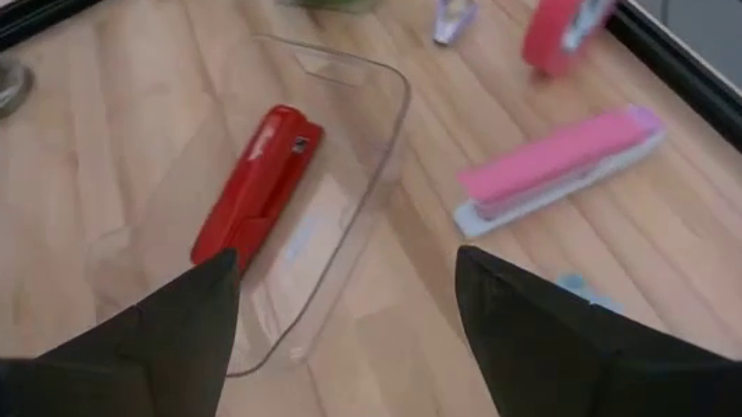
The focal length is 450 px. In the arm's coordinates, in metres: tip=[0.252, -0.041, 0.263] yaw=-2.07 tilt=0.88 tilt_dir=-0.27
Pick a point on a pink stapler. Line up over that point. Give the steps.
Pink stapler: pixel (559, 164)
Going straight down, the gripper lands at: (415, 379)
Error right in the picture ~ 0.120 m
Error up in the picture ~ 0.134 m
Picture right, in the arm's axes = (cos(yaw), sin(yaw)) = (cos(-2.07), sin(-2.07)) = (-0.479, -0.878)
Picture up, in the arm's axes = (-sin(yaw), cos(yaw)) = (0.878, -0.479)
Move = error right * picture right + error up * picture up = 0.120 * (-0.479, -0.878) + 0.134 * (0.878, -0.479) = (0.060, -0.170) m
Target = tip + move = (0.252, -0.041) + (0.060, -0.170) = (0.312, -0.211) m
Distance to move = sqrt(0.060**2 + (-0.170)**2) = 0.180 m
Already lined up (within 0.02 m)? 0.180 >= 0.02, so no
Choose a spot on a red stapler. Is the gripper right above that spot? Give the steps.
Red stapler: pixel (260, 186)
Going straight down, the gripper lands at: (415, 379)
Error right in the picture ~ -0.114 m
Error up in the picture ~ 0.154 m
Picture right, in the arm's axes = (cos(yaw), sin(yaw)) = (cos(-2.07), sin(-2.07)) = (-0.479, -0.878)
Picture up, in the arm's axes = (-sin(yaw), cos(yaw)) = (0.878, -0.479)
Move = error right * picture right + error up * picture up = -0.114 * (-0.479, -0.878) + 0.154 * (0.878, -0.479) = (0.190, 0.026) m
Target = tip + move = (0.252, -0.041) + (0.190, 0.026) = (0.442, -0.015) m
Distance to move = sqrt(0.190**2 + 0.026**2) = 0.192 m
Lined up (within 0.02 m)? 0.192 >= 0.02, so no
